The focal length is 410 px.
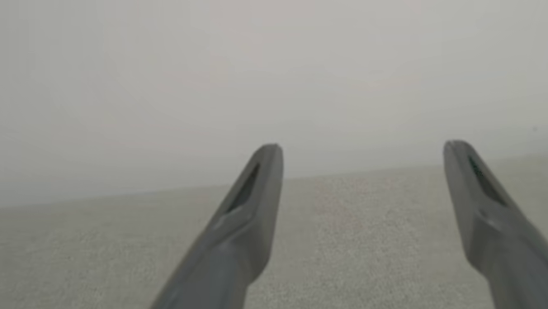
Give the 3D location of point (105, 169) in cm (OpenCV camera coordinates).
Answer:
(-19.5, 1.4, 53.9)

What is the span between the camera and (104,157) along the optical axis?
53.1 cm

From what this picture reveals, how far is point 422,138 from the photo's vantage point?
1.925 feet

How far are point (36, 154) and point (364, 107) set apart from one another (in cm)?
38.8

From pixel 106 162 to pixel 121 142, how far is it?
31mm

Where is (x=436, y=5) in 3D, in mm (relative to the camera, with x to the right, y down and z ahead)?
(210, -195, 487)

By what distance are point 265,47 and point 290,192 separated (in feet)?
0.644

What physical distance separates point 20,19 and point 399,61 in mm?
423

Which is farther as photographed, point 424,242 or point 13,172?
point 13,172

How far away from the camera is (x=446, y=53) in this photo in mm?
524

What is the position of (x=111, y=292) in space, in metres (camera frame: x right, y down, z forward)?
(-0.098, 0.083, 0.290)

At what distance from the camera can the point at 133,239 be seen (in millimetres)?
336

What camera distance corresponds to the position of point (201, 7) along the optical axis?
1.490 feet

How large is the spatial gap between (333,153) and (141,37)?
0.914 ft

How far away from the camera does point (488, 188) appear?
80 mm

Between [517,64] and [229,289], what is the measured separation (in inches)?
24.62

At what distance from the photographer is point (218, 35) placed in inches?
18.66

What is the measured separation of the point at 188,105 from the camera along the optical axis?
513mm

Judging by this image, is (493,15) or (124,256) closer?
(124,256)

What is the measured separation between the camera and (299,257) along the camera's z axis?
1.000 ft

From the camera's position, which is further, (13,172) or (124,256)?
(13,172)
